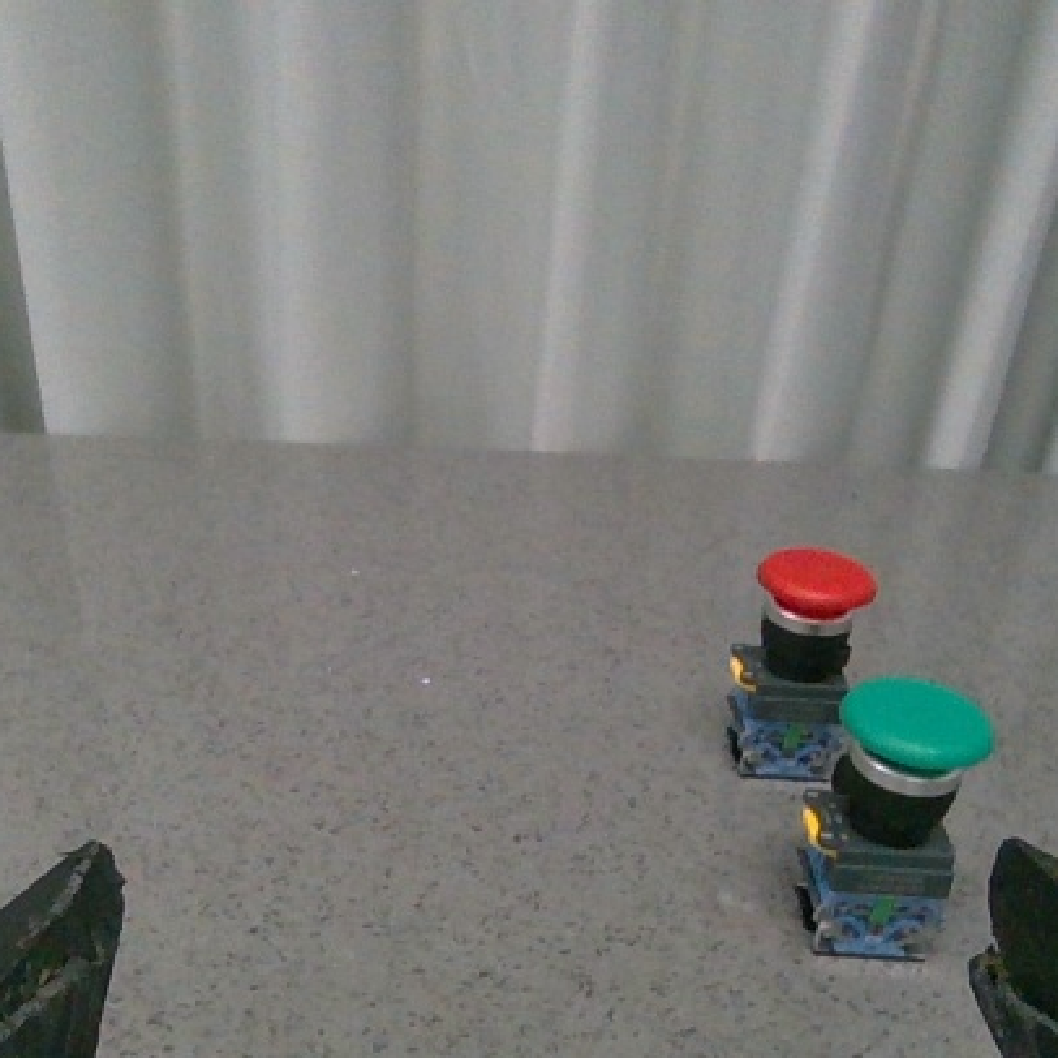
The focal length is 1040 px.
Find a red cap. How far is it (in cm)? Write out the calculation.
Position in the image: (819, 585)
Edge pixels: (762, 583), (874, 583)
Span in pixels = 874 - 762 = 112 px
Physical span ~ 3.7 cm
Distance = focal length * physical span / span in pixels = 1040 * 3.7 / 112 = 34.4 cm
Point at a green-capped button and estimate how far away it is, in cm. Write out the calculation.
Position in the image: (910, 723)
Edge pixels: (845, 725), (991, 725)
Span in pixels = 991 - 845 = 146 px
Physical span ~ 3.6 cm
Distance = focal length * physical span / span in pixels = 1040 * 3.6 / 146 = 25.6 cm
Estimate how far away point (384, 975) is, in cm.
28.8
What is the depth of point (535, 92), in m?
0.585
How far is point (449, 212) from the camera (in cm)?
63.5
